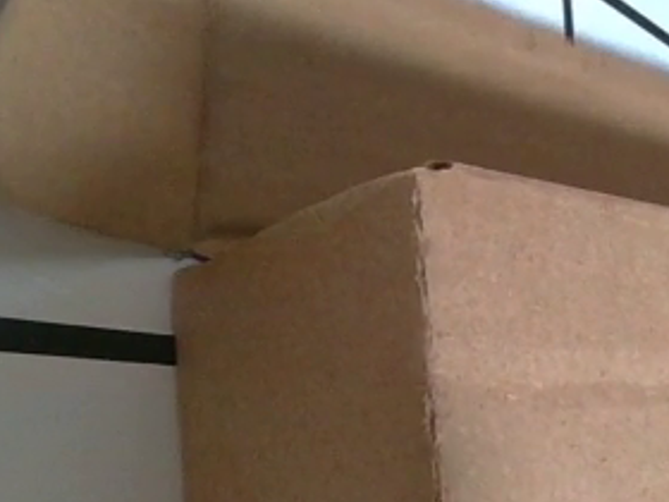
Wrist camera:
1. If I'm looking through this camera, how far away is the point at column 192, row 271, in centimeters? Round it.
13 cm.
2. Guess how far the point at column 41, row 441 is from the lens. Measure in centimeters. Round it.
11 cm.
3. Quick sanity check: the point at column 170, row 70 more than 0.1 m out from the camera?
Yes.
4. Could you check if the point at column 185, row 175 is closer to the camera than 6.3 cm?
No.
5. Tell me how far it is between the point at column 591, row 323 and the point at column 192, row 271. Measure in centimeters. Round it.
5 cm.
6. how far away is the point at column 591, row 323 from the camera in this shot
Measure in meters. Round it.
0.11 m.
